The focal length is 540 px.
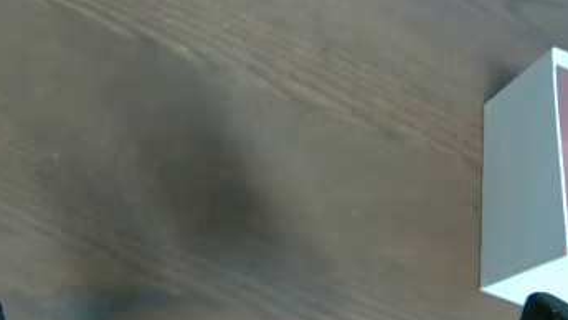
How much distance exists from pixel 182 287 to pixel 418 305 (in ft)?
0.575

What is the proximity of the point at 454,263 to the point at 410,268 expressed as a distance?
0.041m

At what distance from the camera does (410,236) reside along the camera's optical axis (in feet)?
1.416

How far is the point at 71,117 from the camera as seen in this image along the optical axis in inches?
15.08

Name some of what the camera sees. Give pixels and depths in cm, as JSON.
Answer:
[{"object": "container", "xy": [519, 190], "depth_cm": 43.1}]

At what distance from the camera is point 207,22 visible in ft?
1.522

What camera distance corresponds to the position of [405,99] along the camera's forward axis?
49.7cm

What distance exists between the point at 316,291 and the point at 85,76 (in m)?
0.236

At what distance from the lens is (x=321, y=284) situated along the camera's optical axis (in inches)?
15.33

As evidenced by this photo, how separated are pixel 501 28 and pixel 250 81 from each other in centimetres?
30.7

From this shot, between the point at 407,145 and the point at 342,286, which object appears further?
the point at 407,145

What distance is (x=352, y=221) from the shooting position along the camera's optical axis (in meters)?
0.421

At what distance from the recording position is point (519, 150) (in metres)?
0.450

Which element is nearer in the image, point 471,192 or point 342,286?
point 342,286

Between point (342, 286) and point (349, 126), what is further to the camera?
point (349, 126)

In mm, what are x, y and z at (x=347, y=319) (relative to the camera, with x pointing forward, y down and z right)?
(385, 111, 44)

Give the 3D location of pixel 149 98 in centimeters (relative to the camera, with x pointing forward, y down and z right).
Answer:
(41.2, -4.9, -10.6)

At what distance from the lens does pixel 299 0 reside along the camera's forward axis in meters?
0.512
